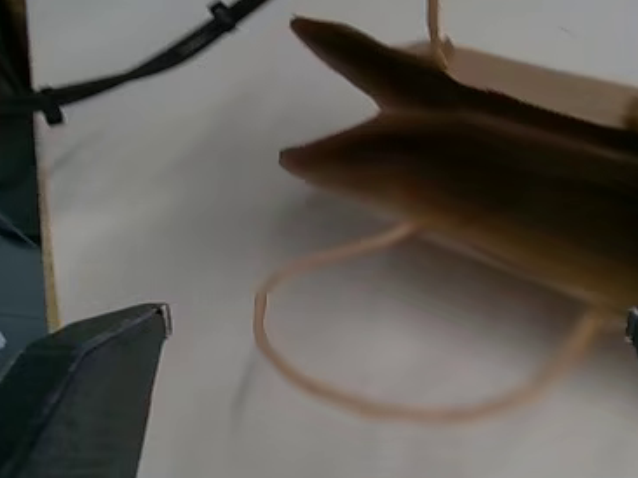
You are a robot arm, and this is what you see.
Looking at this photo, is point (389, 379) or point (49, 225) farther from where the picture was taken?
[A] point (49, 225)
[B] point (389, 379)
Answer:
[A] point (49, 225)
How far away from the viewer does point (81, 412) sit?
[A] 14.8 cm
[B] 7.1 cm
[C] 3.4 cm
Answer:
[B] 7.1 cm
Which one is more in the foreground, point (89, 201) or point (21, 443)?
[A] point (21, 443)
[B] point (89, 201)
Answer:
[A] point (21, 443)
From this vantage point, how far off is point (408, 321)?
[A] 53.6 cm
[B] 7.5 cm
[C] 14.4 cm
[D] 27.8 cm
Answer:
[D] 27.8 cm
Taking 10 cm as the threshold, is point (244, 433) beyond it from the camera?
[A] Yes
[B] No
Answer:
[A] Yes
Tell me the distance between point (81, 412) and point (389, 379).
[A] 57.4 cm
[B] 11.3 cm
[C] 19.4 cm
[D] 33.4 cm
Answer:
[C] 19.4 cm
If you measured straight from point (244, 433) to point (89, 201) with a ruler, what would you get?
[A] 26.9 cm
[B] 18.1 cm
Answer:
[B] 18.1 cm
